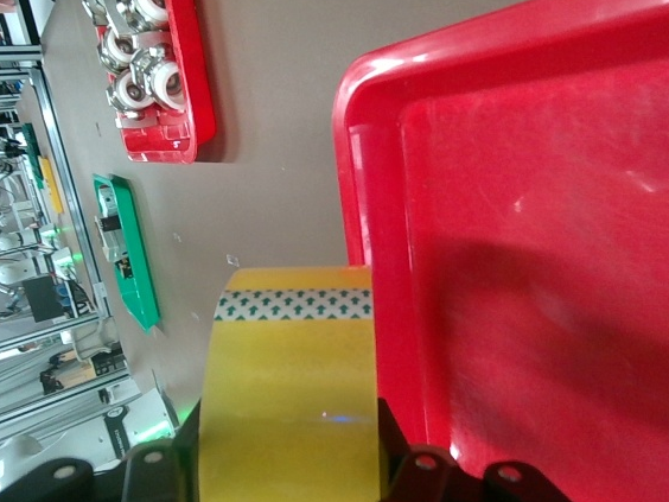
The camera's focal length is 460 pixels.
Prompt: Of the tape at pixel column 293, row 393 and the spot at pixel column 182, row 188, which is a longer way from the camera?
Response: spot at pixel column 182, row 188

Prompt: How far from the camera would you say the tray at pixel column 516, row 203 is in cm?
Response: 20.3

Prompt: What is the depth value of the spot at pixel column 667, row 133 in cm?
Response: 15.0

Prompt: Camera distance of the spot at pixel column 317, row 364 in cm?
Response: 11.5

Prompt: Depth comparison between the spot at pixel column 504, row 157 and the spot at pixel column 263, row 451: which is farther?
Response: spot at pixel column 504, row 157

